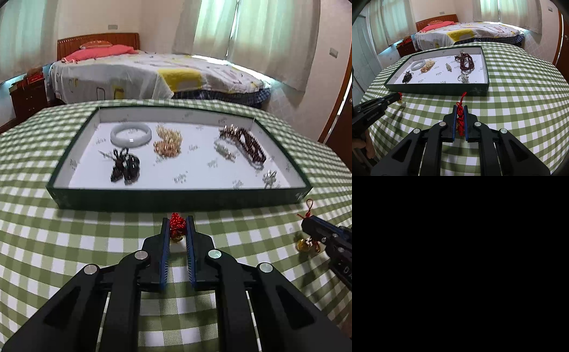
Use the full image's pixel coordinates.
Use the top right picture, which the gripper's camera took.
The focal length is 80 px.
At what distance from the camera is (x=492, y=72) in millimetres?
221

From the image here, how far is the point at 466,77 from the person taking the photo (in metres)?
0.20

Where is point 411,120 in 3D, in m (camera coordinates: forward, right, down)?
(0.144, -0.103, 0.069)

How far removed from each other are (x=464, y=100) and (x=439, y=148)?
0.12m

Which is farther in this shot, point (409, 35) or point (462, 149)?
point (409, 35)

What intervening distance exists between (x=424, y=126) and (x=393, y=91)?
0.642 ft

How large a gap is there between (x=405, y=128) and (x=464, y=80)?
0.569 feet

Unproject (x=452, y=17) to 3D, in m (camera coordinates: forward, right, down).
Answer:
(2.036, -0.260, -2.318)

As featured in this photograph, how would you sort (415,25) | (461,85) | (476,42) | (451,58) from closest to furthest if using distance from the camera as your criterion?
1. (461,85)
2. (451,58)
3. (476,42)
4. (415,25)

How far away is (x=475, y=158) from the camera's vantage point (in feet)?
0.29

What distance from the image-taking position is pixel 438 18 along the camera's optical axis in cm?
184.5

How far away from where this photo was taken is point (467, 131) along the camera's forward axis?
2.59 inches

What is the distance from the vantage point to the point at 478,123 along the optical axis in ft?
0.24

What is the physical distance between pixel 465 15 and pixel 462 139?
2.78 meters

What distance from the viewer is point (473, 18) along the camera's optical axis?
1604 mm

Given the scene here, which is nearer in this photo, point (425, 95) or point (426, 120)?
point (426, 120)

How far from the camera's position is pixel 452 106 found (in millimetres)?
160
